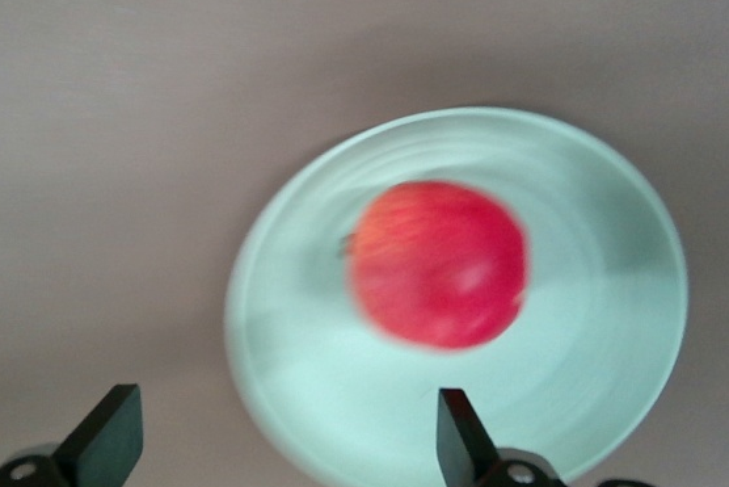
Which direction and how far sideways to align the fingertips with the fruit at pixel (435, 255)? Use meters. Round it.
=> 0.07m right.
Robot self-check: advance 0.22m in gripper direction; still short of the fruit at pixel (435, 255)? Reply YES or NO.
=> NO.
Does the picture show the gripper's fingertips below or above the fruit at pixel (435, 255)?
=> Below.
